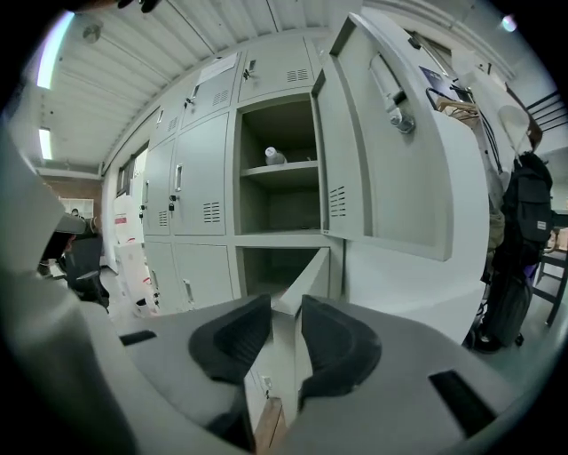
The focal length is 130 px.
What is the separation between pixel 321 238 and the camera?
1.043 ft

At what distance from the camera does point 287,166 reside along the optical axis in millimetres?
379

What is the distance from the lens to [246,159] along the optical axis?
43.5cm

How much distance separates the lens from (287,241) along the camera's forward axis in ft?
1.10

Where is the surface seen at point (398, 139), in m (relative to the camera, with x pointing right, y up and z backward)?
(0.128, 0.101, -0.109)

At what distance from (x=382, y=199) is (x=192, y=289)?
629 millimetres

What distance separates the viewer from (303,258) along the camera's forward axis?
2.437 feet

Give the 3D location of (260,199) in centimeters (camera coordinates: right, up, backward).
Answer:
(-11.9, 13.4, -60.8)

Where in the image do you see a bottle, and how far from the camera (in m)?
[276, 156], 0.372 m

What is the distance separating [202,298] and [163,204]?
41.2 cm

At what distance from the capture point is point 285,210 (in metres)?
0.75

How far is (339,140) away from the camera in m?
0.23

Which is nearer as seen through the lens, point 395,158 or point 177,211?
point 395,158

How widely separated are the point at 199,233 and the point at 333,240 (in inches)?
16.22

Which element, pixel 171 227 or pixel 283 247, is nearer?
pixel 283 247

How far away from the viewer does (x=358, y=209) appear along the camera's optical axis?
0.620 feet

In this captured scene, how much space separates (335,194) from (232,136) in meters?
0.35

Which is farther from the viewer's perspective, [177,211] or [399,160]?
[177,211]
